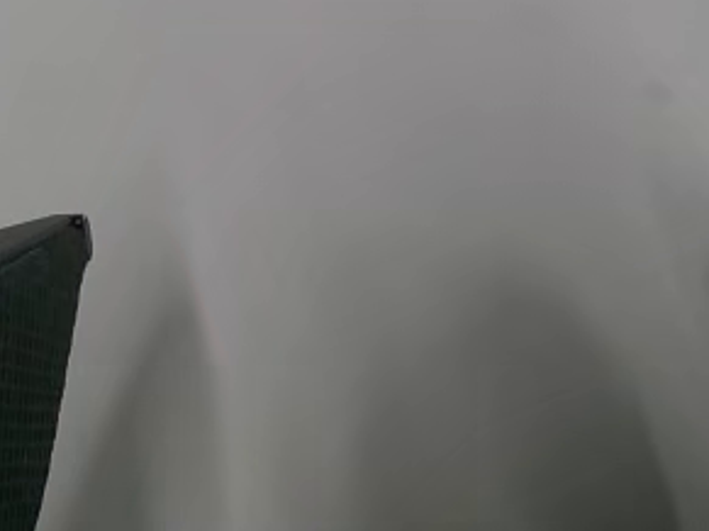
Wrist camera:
1. Depth to the surface at x=74, y=210, please. [mm]
140 millimetres
2. Is the surface at x=471, y=395 further back in the scene than the surface at x=585, y=140? (Y/N)
N
3. The surface at x=527, y=157 nearer to the lens than the surface at x=680, y=481? (Y/N)
N
4. I want to know how far the surface at x=74, y=210 is from the surface at x=680, y=481. [mm]
88 millimetres
5. Give me the range from the camera to the surface at x=215, y=464. [mm]
116 millimetres
6. Checking: how far is the surface at x=215, y=464 from the surface at x=303, y=356? [mm]
17 millimetres
7. Can you tell how far the surface at x=303, y=356 is from the camera? [mm]
124 millimetres
